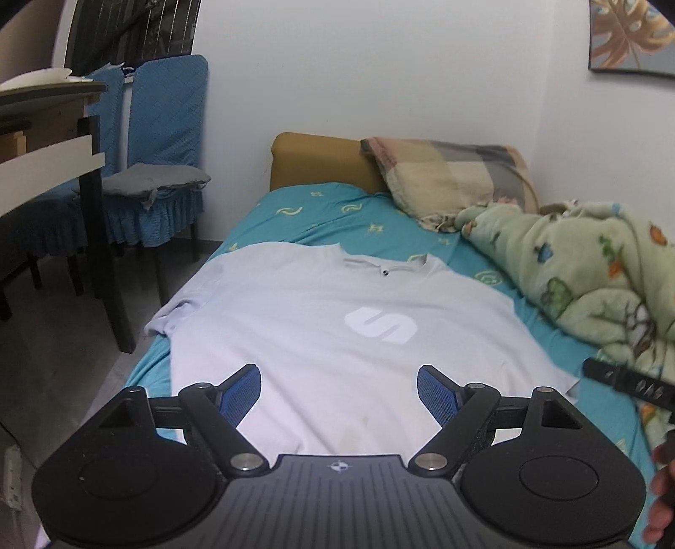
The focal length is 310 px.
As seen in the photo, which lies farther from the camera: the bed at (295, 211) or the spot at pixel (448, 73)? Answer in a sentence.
From the camera's viewpoint, the farther of the bed at (295, 211) and the spot at pixel (448, 73) is the spot at pixel (448, 73).
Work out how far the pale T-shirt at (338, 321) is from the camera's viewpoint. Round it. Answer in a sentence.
The scene depth at the pale T-shirt at (338, 321) is 0.43 m.
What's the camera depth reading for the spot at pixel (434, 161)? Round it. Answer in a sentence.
The depth of the spot at pixel (434, 161) is 0.98 m.
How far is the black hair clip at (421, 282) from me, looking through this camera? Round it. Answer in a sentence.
I can't answer that: there isn't a black hair clip in the photo.
